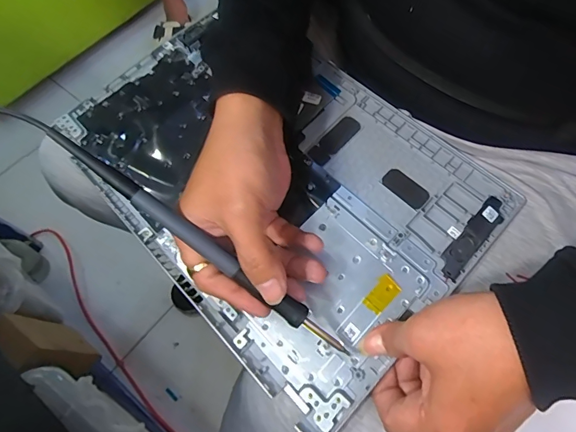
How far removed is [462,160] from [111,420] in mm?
522

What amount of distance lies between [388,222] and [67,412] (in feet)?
1.582

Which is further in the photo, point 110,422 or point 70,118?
point 110,422

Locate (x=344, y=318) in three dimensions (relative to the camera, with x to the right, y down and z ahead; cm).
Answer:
(4.2, 7.3, 30.4)

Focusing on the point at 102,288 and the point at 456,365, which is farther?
the point at 102,288

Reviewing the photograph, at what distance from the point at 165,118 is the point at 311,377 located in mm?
260

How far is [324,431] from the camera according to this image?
27.9 centimetres

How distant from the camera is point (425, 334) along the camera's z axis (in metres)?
0.234

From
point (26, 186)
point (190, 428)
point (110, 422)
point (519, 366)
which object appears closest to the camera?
point (519, 366)

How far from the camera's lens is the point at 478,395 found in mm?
217

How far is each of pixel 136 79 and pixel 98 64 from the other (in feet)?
3.127

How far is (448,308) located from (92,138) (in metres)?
0.334

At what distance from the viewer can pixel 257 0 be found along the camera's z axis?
0.300 meters

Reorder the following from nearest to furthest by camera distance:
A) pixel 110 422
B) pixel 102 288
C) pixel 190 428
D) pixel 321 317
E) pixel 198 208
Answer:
pixel 198 208 → pixel 321 317 → pixel 110 422 → pixel 190 428 → pixel 102 288

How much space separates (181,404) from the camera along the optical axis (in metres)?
0.866

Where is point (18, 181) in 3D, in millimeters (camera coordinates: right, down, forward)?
(-689, -93, 1105)

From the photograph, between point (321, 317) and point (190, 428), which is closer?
point (321, 317)

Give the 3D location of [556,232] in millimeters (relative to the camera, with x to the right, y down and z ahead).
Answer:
(209, 13, 304)

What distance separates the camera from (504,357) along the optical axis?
0.209 meters

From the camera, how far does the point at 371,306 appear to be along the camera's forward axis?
303 mm

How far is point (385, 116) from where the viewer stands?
357 millimetres

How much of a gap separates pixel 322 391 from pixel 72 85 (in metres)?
1.206

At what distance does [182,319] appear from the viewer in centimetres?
91.4
